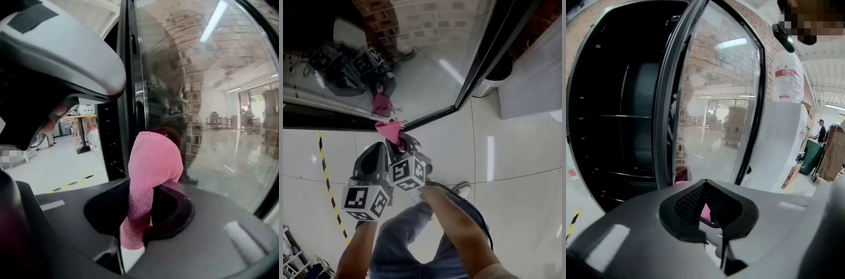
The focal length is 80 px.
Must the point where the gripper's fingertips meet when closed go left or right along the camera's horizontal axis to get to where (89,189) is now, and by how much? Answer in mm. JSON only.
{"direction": "left", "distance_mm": 36}

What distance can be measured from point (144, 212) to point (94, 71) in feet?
0.43

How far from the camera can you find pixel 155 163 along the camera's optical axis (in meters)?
0.08

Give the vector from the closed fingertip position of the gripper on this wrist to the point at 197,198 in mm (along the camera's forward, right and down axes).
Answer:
(-61, 50, -8)

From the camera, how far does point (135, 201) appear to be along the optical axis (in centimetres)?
7.7

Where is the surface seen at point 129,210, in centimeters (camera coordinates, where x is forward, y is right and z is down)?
(7.9, -1.1, 8.3)

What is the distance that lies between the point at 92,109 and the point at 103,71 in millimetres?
1752

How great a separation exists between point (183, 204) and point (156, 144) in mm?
64

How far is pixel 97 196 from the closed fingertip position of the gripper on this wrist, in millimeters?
62

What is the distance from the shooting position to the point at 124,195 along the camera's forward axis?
0.261ft

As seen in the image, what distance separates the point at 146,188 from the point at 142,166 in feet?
0.07

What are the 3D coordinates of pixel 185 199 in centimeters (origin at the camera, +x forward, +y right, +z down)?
(5.0, 3.5, 4.6)

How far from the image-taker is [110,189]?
6.7 centimetres

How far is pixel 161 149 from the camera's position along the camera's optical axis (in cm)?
9.1

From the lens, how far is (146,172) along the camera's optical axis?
3.19 inches

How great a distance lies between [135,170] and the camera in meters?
0.09

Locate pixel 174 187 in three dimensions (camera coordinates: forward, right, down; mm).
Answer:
(71, 34, 47)

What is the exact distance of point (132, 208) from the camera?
0.255 feet

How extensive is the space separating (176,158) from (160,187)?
0.04 metres

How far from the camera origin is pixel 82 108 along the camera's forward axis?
133.2 cm

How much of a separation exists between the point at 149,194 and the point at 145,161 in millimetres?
36
